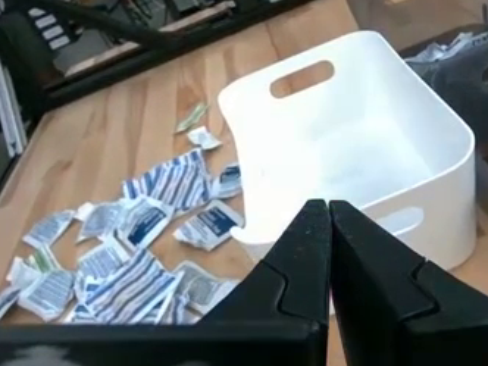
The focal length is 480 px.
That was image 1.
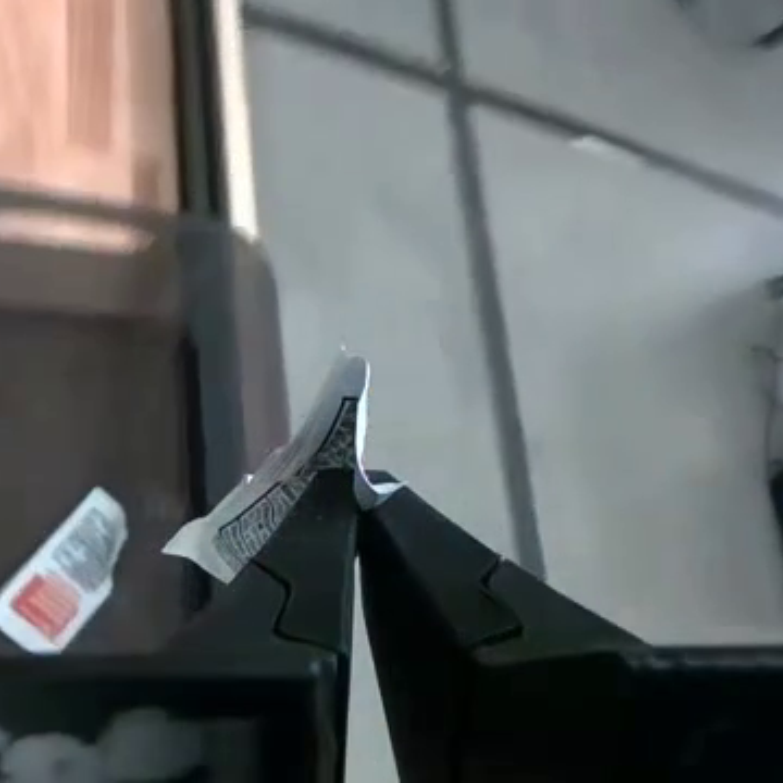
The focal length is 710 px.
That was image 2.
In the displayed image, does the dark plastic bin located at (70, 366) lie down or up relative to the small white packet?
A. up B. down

A.

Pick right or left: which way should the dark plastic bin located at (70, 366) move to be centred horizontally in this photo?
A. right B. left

A.

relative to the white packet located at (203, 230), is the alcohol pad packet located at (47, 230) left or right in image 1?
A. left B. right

A.

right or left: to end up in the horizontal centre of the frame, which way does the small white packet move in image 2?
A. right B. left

A.

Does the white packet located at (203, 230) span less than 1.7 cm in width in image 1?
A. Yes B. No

B.

